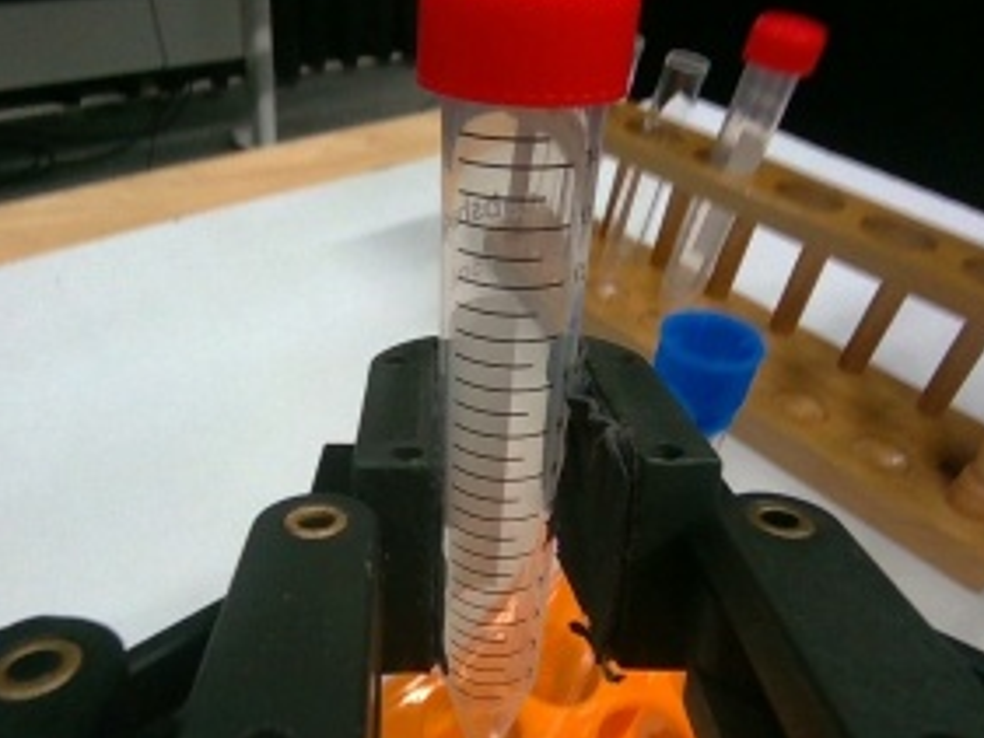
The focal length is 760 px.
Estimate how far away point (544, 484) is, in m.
0.086
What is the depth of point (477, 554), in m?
0.091
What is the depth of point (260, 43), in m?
1.663
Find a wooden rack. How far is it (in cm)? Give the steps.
Location: (943, 477)
Endpoints: (798, 477), (905, 219)
Apparent size = √((905 - 798)² + (477 - 219)²) = 279 px
Real size ≈ 9.0 cm
Depth = focal length · real size / apparent size = 760 · 9.0 / 279 = 24.5 cm
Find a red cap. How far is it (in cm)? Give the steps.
Location: (789, 36)
Endpoints: (754, 31), (820, 54)
Apparent size = √((820 - 754)² + (54 - 31)²) = 70 px
Real size ≈ 2.0 cm
Depth = focal length · real size / apparent size = 760 · 2.0 / 70 = 21.7 cm
